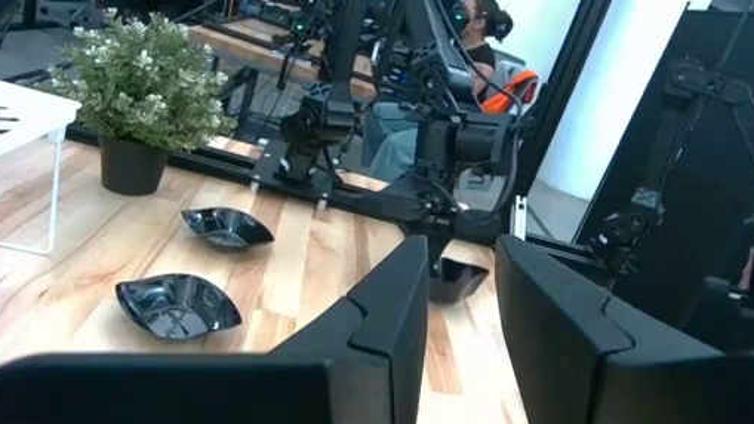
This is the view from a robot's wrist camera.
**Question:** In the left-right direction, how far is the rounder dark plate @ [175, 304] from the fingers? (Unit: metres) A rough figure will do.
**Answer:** left: 0.23

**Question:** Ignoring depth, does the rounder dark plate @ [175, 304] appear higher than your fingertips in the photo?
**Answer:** no

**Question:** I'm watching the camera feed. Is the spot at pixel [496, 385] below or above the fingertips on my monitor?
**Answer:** below

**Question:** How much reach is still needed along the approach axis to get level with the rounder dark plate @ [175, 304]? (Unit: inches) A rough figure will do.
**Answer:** 11

